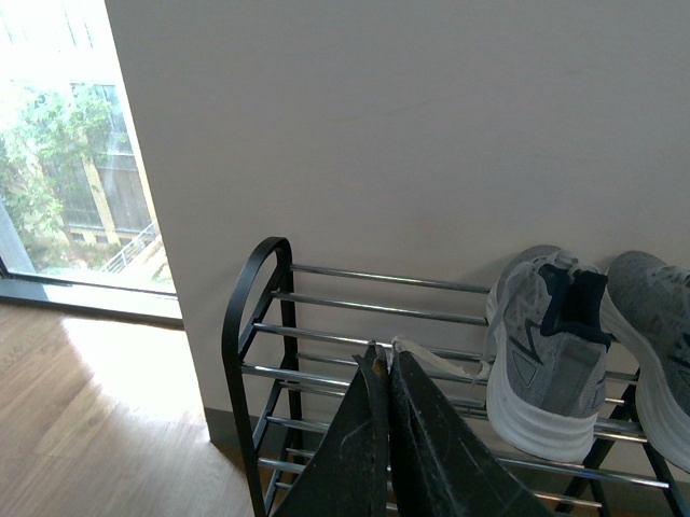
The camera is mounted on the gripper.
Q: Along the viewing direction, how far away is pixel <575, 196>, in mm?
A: 473 mm
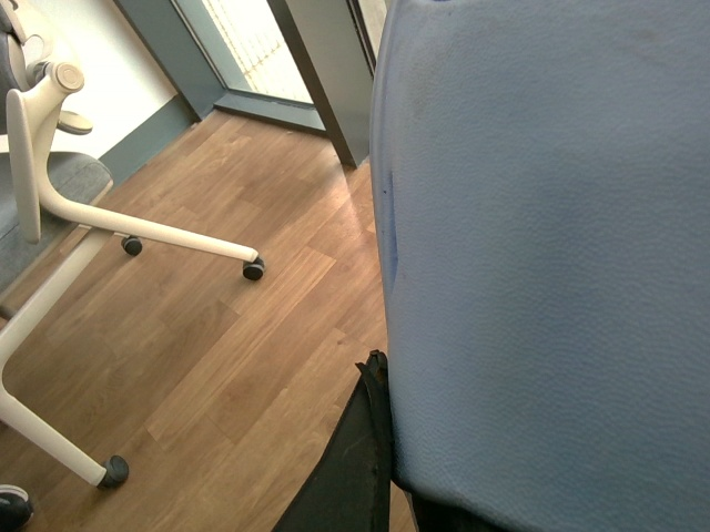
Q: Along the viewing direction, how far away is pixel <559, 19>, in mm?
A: 63 mm
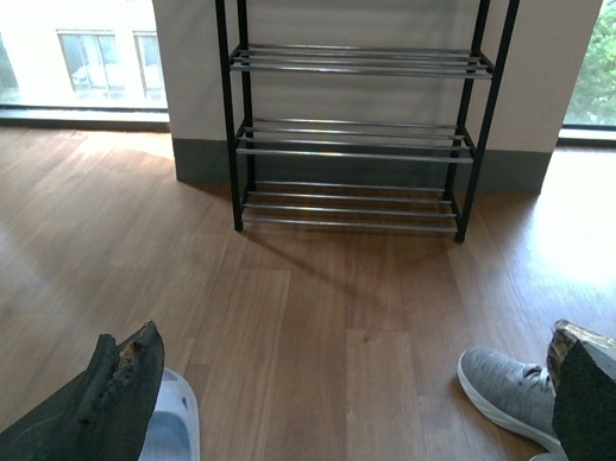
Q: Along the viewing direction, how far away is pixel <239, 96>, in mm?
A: 1122 mm
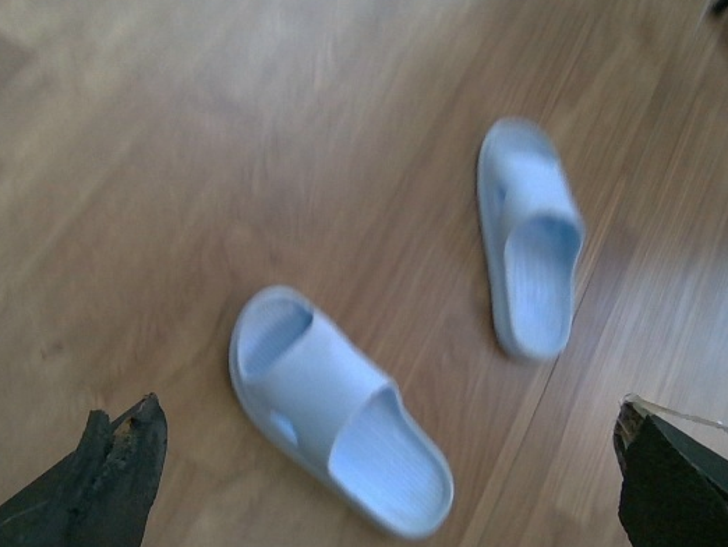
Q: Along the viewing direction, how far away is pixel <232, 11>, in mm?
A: 529 mm
